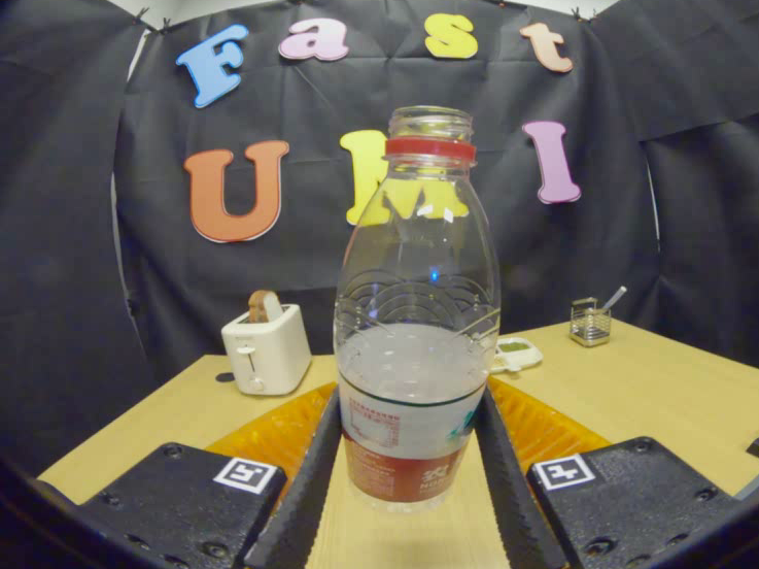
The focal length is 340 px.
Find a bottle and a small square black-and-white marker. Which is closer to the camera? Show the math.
Bottle: at (416, 326), depth ≈ 9.9 cm
Small square black-and-white marker: at (246, 475), depth ≈ 6.2 cm
Comparison: 6.2 < 9.9
Closer: small square black-and-white marker
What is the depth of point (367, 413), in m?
0.106
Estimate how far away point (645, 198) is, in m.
0.994
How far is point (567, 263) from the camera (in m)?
0.956
